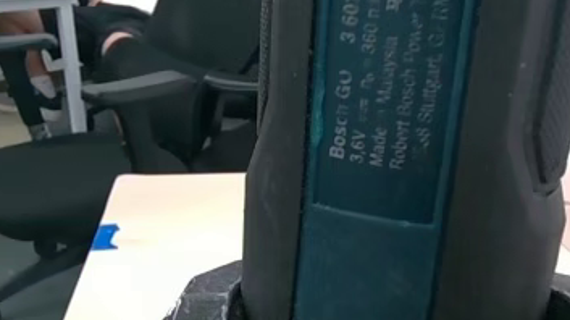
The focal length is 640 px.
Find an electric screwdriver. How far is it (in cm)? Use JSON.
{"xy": [427, 44], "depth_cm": 5.8}
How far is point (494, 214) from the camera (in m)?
0.062
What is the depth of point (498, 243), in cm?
6.3
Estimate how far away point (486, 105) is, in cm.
5.9
